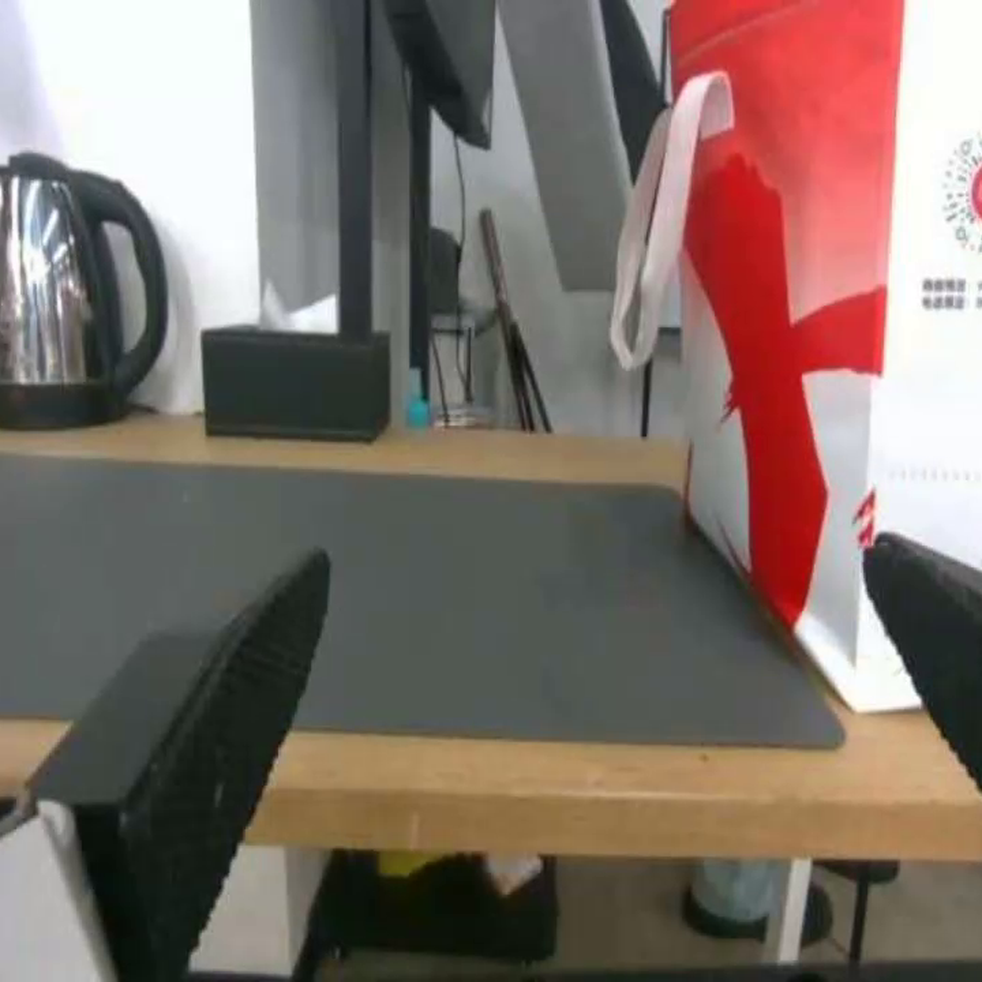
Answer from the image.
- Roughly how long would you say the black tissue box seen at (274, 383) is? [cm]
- approximately 22 cm
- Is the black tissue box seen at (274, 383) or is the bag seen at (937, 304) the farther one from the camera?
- the black tissue box
